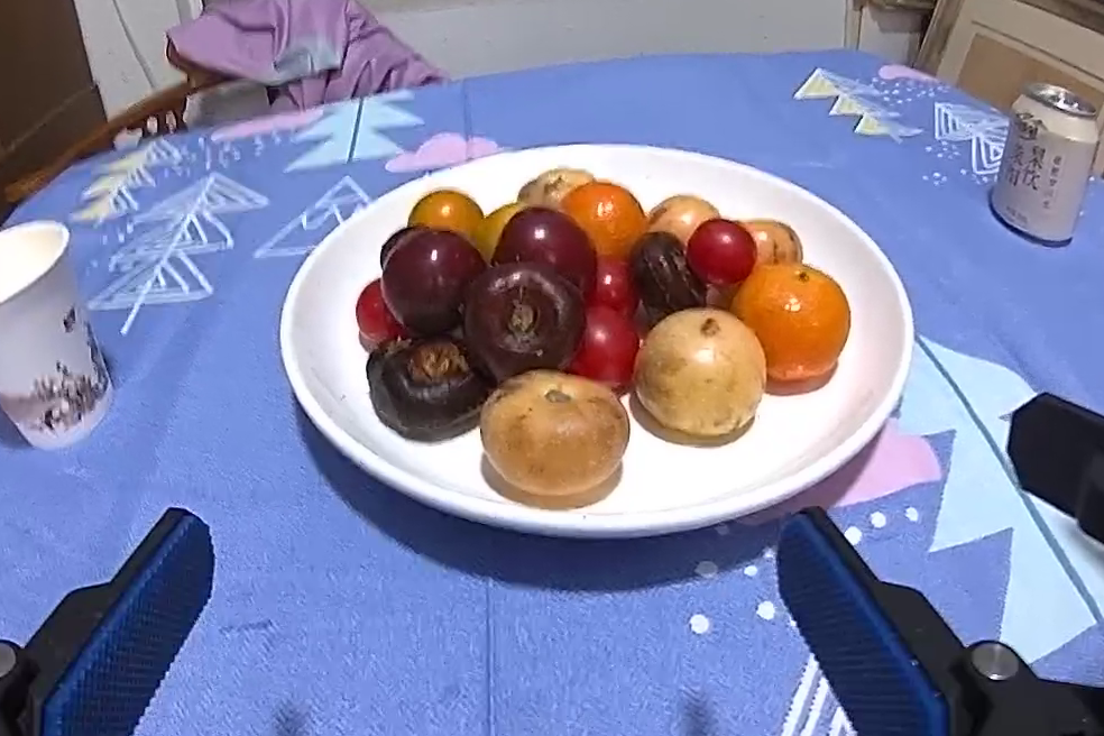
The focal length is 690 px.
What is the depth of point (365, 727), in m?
0.167
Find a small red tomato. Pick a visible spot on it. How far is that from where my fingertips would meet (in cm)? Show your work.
Where the fingertips would meet: pixel (491, 504), depth: about 13.1 cm
Small red tomato: pixel (718, 250), depth: about 25.3 cm
Ahead = object depth - fingertip depth = 25.3 - 13.1 = 12.2 cm
Right of the fingertips: about 8.6 cm
Down from the fingertips: about -6.3 cm
Straight-line distance = sqrt(ahead^2 + right^2 + down^2) = sqrt(12.2^2 + 8.6^2 + (-6.3)^2) = 16.2 cm
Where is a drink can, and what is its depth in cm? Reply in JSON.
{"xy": [1042, 180], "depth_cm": 31.4}
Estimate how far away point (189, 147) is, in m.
0.537
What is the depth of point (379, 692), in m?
0.176
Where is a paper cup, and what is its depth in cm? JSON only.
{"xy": [8, 306], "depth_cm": 21.9}
